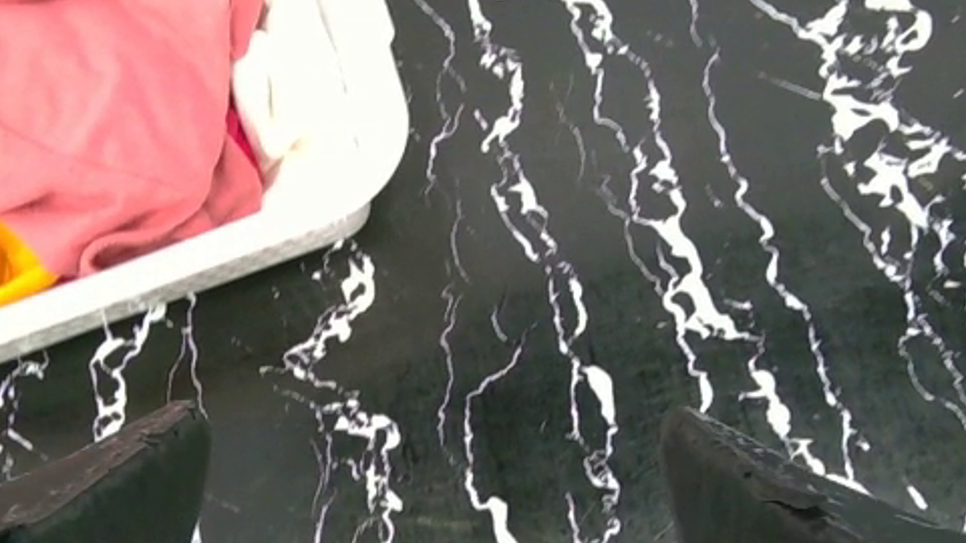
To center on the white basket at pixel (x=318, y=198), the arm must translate left.
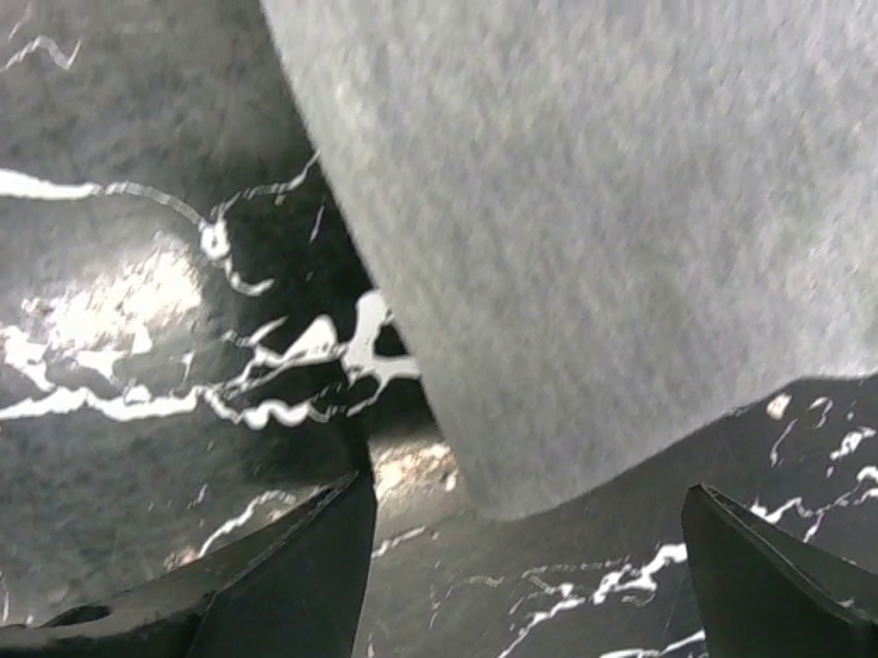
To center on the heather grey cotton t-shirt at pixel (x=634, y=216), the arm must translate right.
